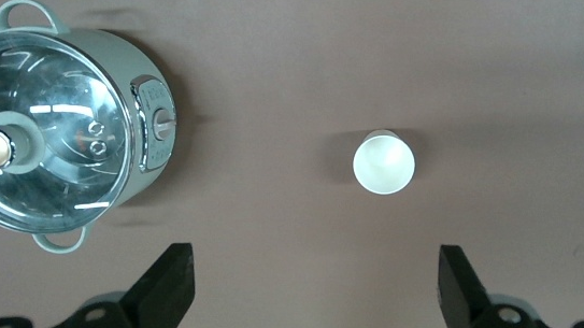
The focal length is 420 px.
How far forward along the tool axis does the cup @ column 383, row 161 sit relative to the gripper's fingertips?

About 13.7 inches

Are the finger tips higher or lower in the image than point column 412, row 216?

Lower

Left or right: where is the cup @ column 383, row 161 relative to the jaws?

Right

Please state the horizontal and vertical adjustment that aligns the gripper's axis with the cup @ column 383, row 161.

2.4 inches to the right, then 1.3 inches down

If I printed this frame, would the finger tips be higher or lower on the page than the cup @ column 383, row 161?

Lower

